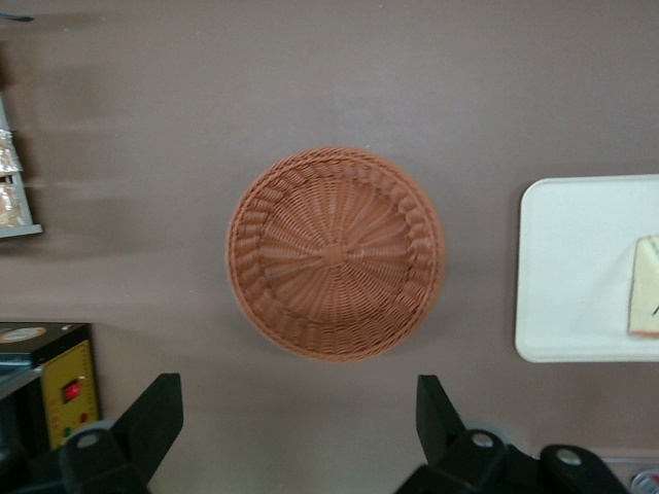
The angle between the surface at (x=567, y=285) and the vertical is 90 degrees.
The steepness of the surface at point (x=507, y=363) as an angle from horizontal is 0 degrees.
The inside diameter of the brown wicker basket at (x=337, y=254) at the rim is 27.4 cm.
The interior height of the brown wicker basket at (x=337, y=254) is 5.0 cm.
